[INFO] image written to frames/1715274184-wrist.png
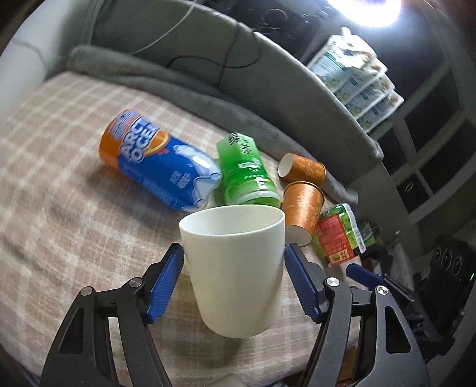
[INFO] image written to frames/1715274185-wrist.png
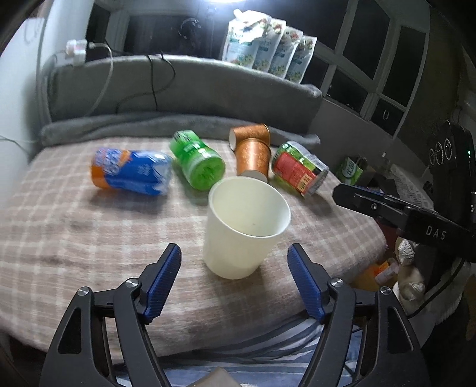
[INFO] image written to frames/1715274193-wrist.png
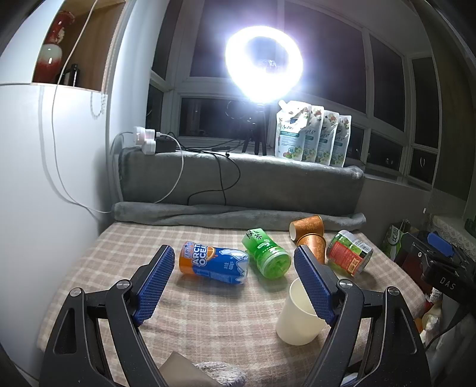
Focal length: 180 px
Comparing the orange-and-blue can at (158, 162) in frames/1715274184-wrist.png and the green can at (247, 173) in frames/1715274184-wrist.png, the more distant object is the green can.
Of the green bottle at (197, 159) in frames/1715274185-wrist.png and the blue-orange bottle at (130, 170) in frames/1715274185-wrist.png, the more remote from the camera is the green bottle.
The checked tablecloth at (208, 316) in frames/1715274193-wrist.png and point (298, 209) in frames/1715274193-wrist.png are 43 centimetres apart.
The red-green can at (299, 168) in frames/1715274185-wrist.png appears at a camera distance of 32 centimetres.
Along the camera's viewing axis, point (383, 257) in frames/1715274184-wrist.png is 74 centimetres out.
